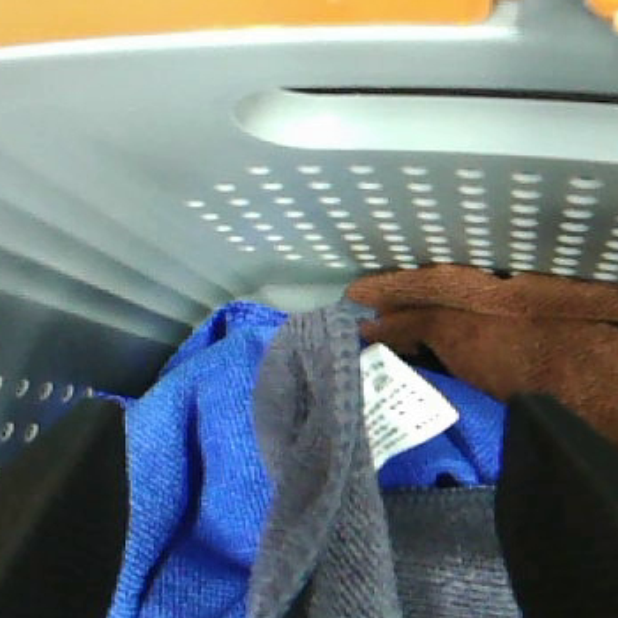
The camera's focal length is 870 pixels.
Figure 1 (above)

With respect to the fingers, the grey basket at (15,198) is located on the left.
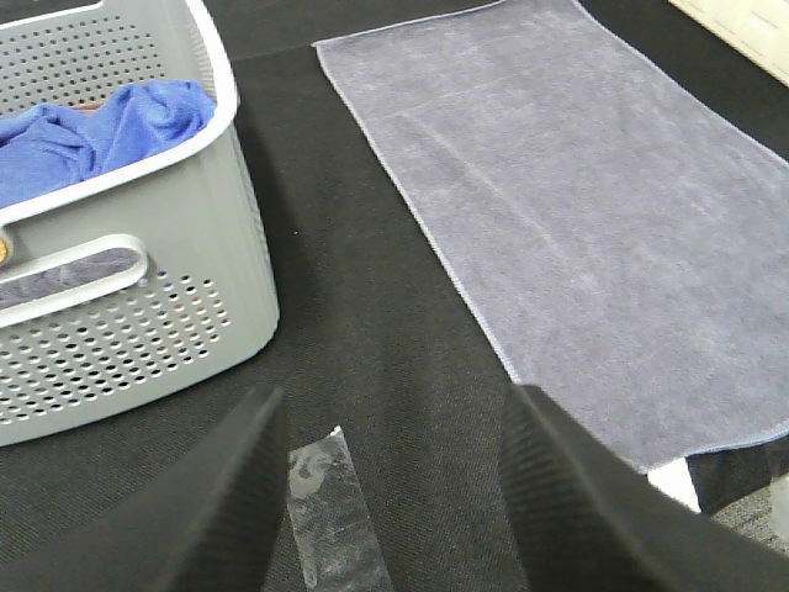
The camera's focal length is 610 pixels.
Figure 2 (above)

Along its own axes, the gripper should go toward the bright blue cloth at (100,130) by 0.22 metres to the left and 0.00 metres up.
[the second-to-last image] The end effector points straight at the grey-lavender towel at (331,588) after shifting 0.00 metres to the right and 0.04 metres down.
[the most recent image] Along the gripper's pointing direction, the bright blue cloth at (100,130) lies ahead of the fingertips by 0.39 metres.
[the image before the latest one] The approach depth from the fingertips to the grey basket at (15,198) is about 0.06 metres.
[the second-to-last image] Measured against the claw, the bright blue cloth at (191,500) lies left.
